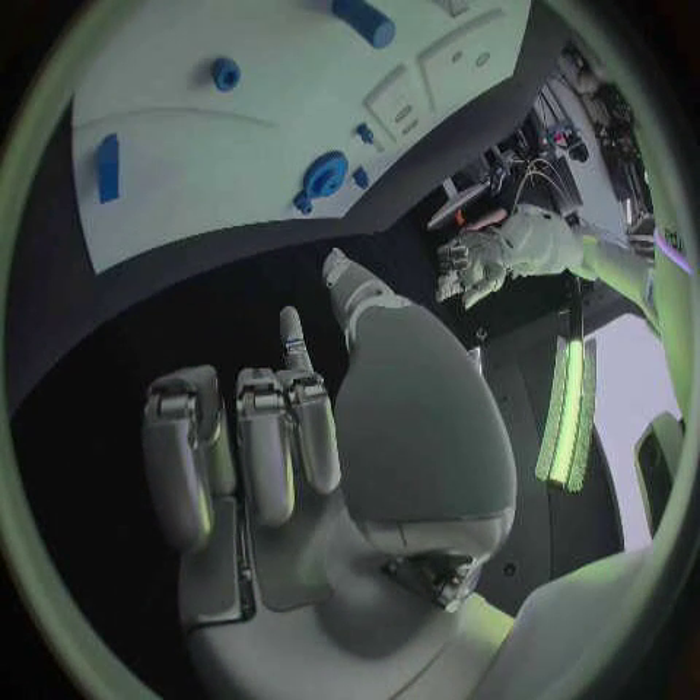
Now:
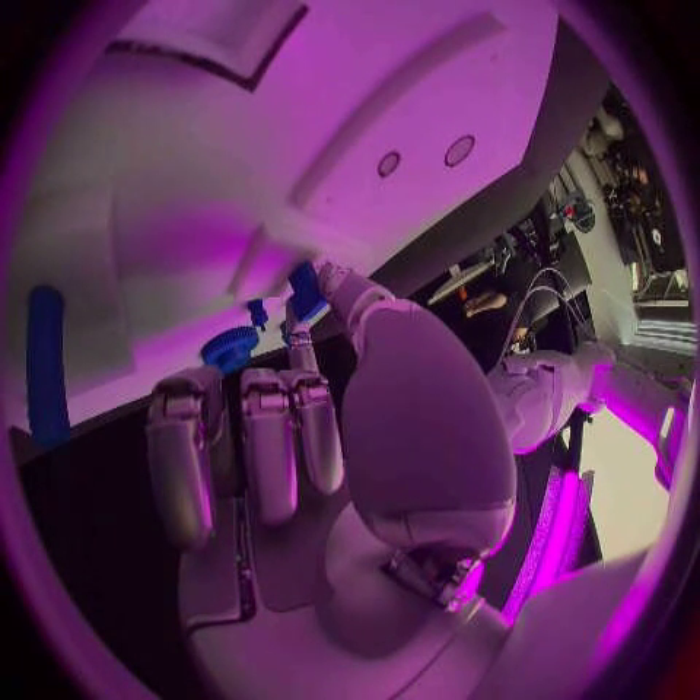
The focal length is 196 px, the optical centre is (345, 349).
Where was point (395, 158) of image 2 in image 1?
[457, 56]
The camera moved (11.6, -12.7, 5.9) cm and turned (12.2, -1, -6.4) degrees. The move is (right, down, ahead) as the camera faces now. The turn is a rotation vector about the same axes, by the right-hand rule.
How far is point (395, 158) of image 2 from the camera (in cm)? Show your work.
Match in image 1: (457, 56)
Lens distortion: too large to triangulate
Estimated depth ≈ 7.5 cm
